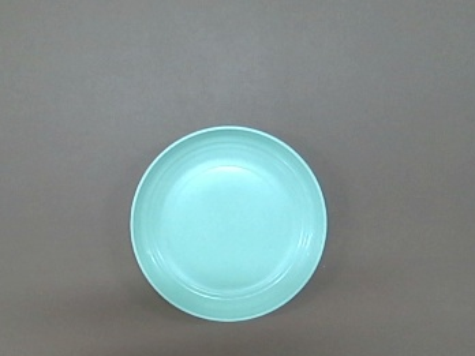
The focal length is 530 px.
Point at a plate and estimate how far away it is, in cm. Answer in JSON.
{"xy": [229, 223], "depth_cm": 55.1}
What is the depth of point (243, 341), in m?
0.578
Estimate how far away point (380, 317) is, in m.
0.571
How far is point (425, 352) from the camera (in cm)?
57.6
